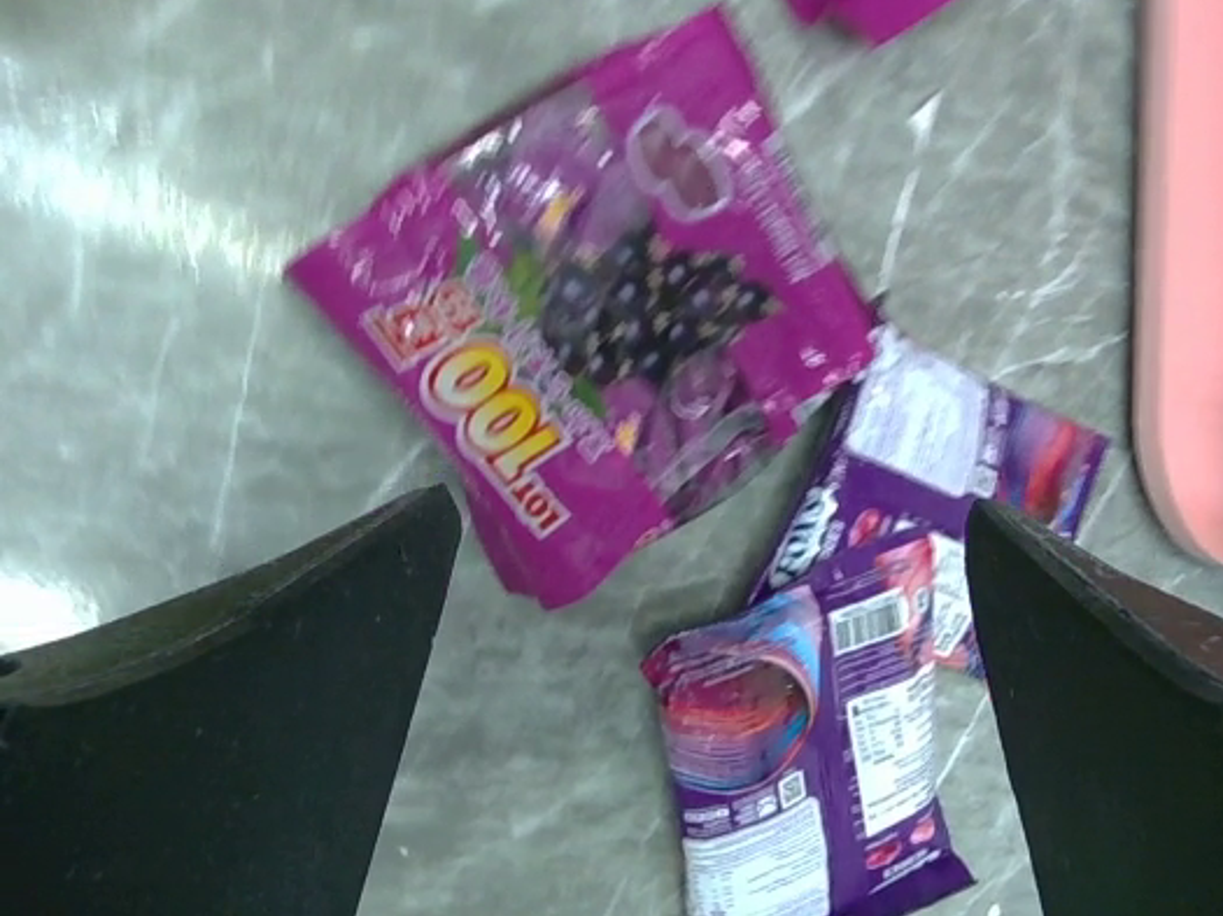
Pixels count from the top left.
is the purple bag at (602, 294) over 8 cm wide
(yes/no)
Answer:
yes
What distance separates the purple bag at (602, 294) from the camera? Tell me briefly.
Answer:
The depth is 28.3 cm.
